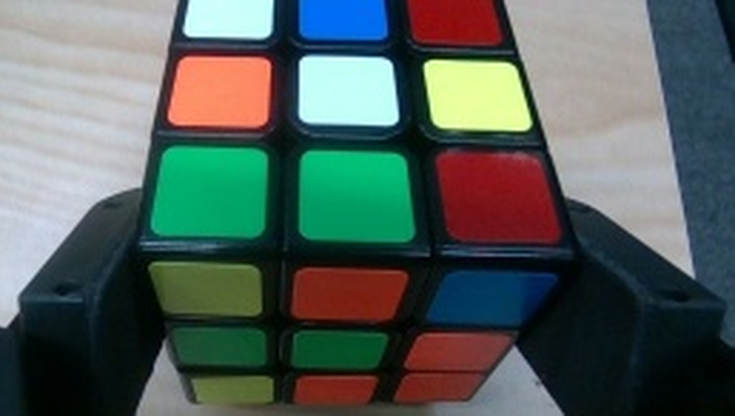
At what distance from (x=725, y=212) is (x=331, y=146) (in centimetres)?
106.8

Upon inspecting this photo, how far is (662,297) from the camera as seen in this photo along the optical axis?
0.227 ft

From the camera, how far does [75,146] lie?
16.3 centimetres

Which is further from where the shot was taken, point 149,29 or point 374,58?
point 149,29

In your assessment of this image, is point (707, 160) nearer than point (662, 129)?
No

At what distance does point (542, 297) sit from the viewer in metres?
0.081

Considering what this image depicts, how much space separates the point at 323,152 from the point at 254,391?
4.5 cm

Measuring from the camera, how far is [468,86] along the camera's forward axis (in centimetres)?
8.4

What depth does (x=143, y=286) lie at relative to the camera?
0.242 feet

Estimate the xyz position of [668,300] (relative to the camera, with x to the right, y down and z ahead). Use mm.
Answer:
(31, 10, 69)

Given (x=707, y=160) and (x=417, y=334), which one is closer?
(x=417, y=334)

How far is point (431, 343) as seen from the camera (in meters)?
0.089

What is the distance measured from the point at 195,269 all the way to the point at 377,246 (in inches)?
0.83

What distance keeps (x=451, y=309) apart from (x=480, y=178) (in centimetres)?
1.7

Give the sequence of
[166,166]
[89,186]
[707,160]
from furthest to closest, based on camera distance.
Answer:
1. [707,160]
2. [89,186]
3. [166,166]

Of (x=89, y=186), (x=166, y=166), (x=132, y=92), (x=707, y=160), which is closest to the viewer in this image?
(x=166, y=166)

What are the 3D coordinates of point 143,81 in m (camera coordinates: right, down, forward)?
(-0.068, -0.039, 0.180)

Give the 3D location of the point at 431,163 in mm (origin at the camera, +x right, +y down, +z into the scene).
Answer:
(7, -5, 77)

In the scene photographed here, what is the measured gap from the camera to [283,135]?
77mm

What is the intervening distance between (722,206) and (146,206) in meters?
1.090

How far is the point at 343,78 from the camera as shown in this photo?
82mm

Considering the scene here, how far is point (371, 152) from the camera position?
0.077 m

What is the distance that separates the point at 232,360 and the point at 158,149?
0.034 metres
